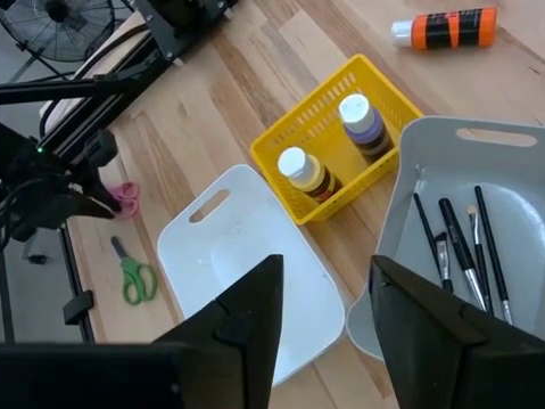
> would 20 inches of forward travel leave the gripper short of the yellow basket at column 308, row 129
No.
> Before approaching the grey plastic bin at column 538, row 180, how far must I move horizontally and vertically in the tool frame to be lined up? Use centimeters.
Move the gripper 20.2 centimeters to the right and 3.5 centimeters down.
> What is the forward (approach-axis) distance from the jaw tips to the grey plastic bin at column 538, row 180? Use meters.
Estimated 0.212 meters.
